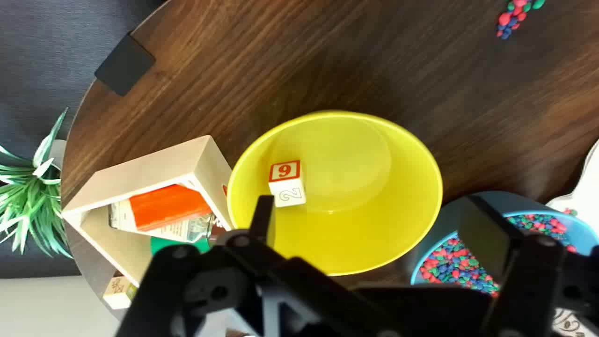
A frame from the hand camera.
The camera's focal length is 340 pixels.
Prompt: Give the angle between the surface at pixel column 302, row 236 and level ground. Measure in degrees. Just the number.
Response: 71

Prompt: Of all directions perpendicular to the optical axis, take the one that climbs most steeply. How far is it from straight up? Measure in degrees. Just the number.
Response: 54

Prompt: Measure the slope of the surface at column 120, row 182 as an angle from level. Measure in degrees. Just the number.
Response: 90

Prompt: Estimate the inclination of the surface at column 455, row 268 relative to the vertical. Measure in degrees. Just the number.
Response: 84

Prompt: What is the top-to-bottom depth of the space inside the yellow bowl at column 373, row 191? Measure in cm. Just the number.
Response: 6.3

